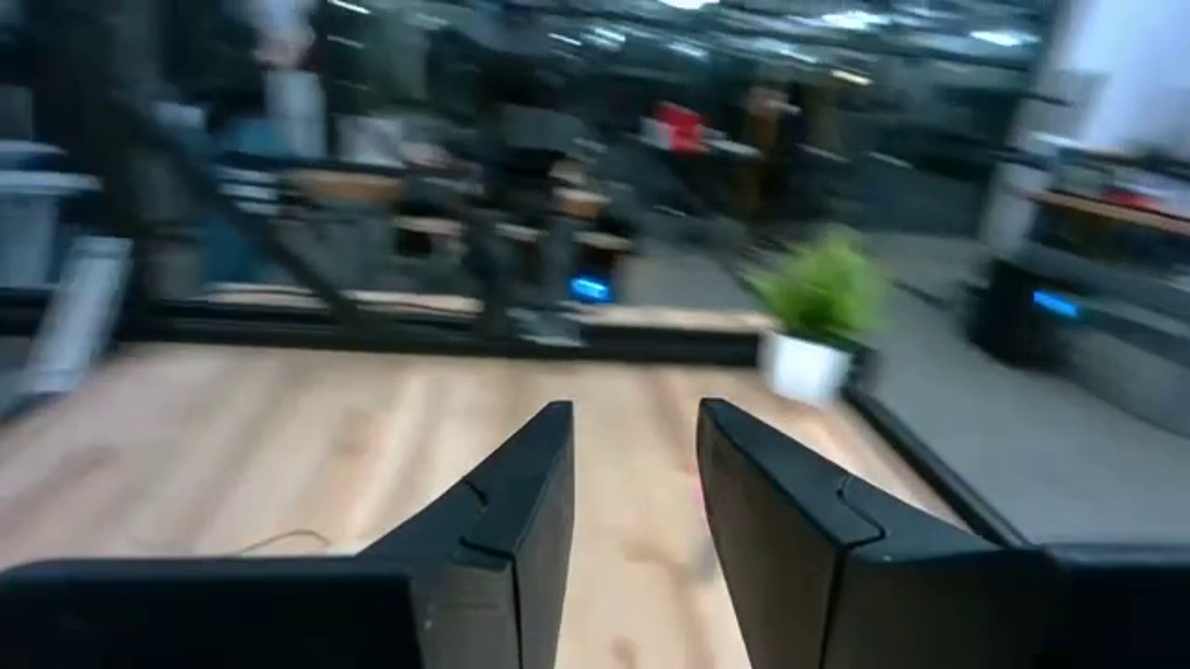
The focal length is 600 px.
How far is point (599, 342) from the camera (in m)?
0.68
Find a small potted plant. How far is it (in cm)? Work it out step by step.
Location: (820, 287)
Edge pixels: (813, 242), (828, 401)
Apparent span = sqrt((828 - 813)^2 + (401 - 242)^2) = 160 px
True span ≈ 16.5 cm
Depth = focal length * true span / apparent span = 600 * 16.5 / 160 = 61.9 cm
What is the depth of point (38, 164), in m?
0.55
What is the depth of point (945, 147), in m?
4.31
